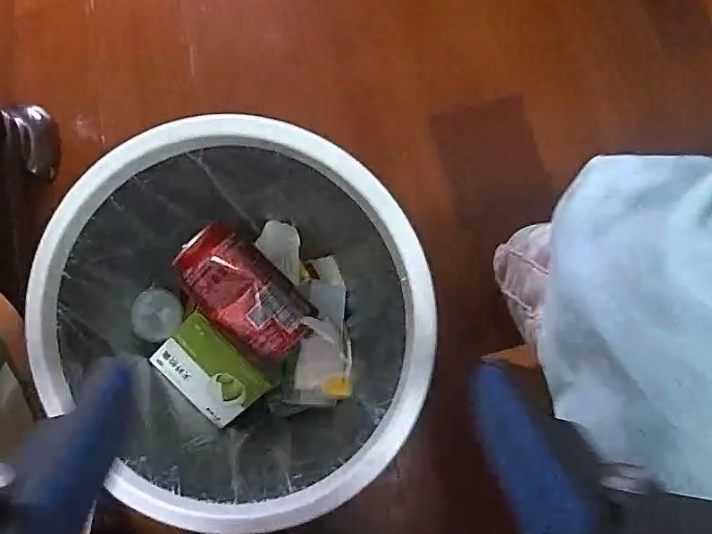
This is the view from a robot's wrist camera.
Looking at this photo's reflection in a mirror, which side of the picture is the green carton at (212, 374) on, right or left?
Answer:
Right.
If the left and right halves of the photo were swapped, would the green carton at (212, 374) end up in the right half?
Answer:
Yes.
